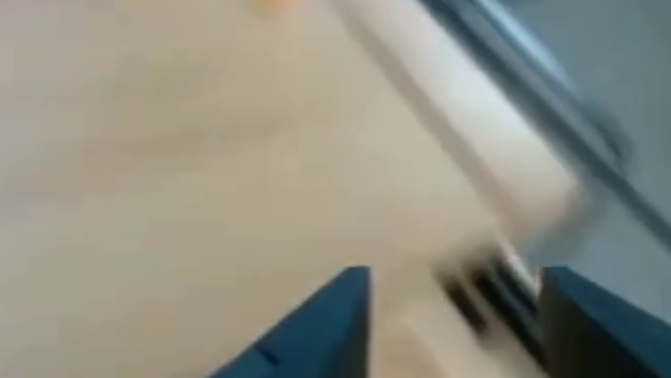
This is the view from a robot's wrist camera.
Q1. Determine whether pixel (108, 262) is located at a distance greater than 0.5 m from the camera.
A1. No.

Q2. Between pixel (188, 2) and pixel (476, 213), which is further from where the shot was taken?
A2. Pixel (188, 2).

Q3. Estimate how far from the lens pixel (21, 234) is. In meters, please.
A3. Roughly 0.209 m.

